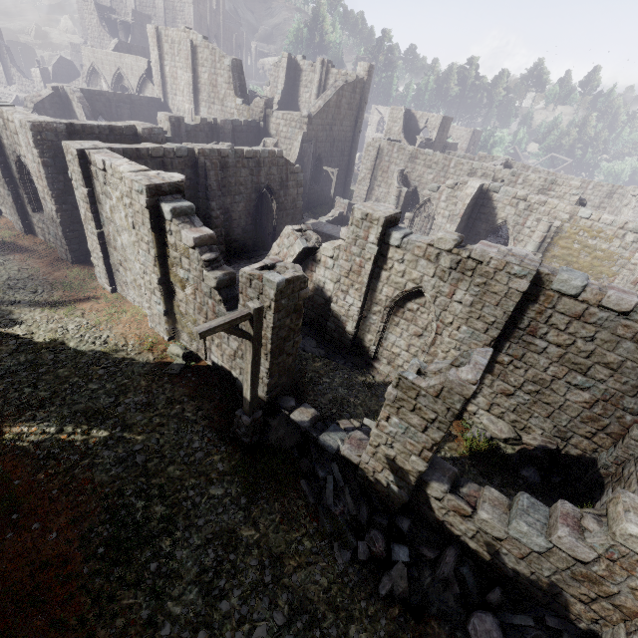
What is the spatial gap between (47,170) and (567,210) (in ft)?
88.7

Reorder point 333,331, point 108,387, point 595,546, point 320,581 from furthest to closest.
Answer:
point 333,331, point 108,387, point 320,581, point 595,546

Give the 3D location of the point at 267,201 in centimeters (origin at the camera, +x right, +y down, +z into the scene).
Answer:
(-311, -709, 1931)

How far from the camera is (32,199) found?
17078 millimetres

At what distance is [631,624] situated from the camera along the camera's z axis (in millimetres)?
5586

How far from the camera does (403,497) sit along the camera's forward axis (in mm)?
7508

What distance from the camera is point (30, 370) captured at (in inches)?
407

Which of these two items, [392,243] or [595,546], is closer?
[595,546]

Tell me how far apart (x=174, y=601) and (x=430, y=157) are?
96.4 feet

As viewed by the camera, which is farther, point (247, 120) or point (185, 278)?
point (247, 120)

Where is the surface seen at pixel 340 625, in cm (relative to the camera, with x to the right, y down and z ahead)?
(43, 615, 640)

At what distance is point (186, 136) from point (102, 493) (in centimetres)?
2497

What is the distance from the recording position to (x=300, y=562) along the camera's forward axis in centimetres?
718

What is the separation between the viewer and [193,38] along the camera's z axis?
30156 millimetres

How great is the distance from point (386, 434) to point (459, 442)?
17.2ft

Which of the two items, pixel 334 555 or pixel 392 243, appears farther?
pixel 392 243

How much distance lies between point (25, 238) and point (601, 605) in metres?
26.7

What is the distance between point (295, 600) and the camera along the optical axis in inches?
260

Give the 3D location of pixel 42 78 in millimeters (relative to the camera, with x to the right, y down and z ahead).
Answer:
(-34173, -29739, 39406)

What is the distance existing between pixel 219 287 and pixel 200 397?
12.3 feet

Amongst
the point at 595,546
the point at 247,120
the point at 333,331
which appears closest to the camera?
the point at 595,546

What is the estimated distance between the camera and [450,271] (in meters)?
10.2

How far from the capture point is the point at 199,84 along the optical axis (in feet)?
105
